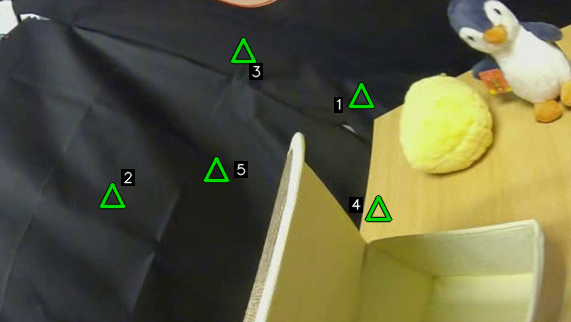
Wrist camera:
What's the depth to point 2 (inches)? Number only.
31.5
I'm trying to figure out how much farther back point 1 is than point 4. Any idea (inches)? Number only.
12.5
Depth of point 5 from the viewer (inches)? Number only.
37.0
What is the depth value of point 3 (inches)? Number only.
35.2
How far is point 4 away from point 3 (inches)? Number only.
25.1
